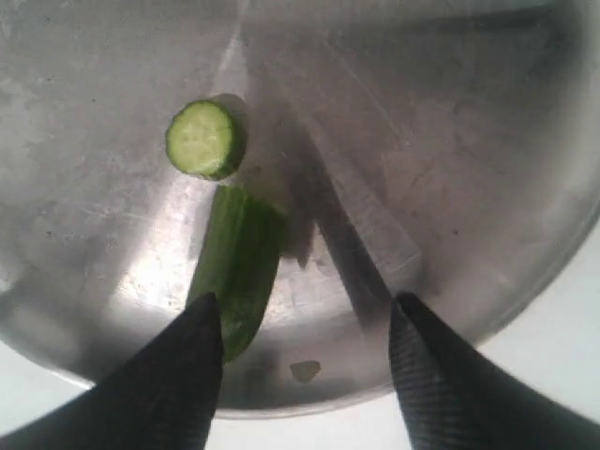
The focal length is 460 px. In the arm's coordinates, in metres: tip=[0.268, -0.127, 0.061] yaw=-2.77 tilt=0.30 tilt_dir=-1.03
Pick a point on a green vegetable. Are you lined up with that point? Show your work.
Green vegetable: pixel (238, 262)
Where the gripper would land: (309, 287)
Gap right in the picture ≈ -0.020 m
Gap up in the picture ≈ 0.014 m
Picture right, in the arm's axes = (cos(yaw), sin(yaw)) = (cos(-2.77), sin(-2.77)) = (-0.932, -0.363)
Picture up, in the arm's axes = (-sin(yaw), cos(yaw)) = (0.363, -0.932)
Move = gap right × picture right + gap up × picture up = -0.020 × (-0.932, -0.363) + 0.014 × (0.363, -0.932) = (0.024, -0.006) m
Target = tip + move = (0.268, -0.127) + (0.024, -0.006) = (0.292, -0.133) m
Length of the move = √(0.024² + (-0.006)²) = 0.025 m
Lined up (within 0.02 m)? 0.025 ≥ 0.02, so no
